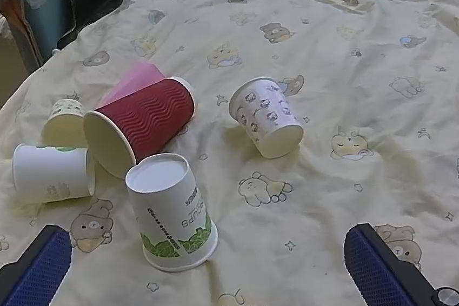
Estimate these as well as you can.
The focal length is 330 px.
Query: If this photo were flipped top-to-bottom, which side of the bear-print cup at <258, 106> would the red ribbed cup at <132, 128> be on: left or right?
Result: Left
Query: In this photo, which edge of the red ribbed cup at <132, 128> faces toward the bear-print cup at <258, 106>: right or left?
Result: Right
